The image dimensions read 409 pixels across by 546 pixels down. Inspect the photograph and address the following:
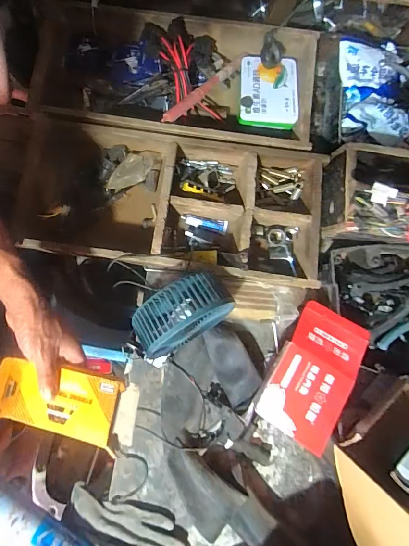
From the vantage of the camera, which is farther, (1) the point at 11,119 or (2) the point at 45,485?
(2) the point at 45,485

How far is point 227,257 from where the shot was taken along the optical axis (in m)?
0.625

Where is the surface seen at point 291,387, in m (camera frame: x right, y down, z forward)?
(0.130, 0.162, 0.629)

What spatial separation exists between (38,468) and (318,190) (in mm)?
878

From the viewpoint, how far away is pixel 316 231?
25.63 inches

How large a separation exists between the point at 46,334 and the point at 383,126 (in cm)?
68.4

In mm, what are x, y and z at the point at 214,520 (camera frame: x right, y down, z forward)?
(6, 371, 661)

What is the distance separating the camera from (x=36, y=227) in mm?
622

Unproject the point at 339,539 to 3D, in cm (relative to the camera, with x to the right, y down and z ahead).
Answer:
(20.6, 40.4, 69.9)

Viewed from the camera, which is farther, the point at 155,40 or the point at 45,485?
the point at 45,485

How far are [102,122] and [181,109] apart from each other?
0.150m

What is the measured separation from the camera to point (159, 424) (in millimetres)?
706

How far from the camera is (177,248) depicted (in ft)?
2.270

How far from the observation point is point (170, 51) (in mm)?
615

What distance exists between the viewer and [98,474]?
0.899 meters

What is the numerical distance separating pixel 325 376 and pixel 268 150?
1.272ft

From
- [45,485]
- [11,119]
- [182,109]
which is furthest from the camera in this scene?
[45,485]

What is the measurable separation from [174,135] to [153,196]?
0.136m

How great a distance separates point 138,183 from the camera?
0.680 meters

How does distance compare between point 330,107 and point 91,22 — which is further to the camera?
point 330,107

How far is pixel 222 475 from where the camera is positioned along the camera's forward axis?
700mm

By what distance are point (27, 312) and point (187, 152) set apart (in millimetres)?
408

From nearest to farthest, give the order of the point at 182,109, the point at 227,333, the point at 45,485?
the point at 182,109
the point at 227,333
the point at 45,485
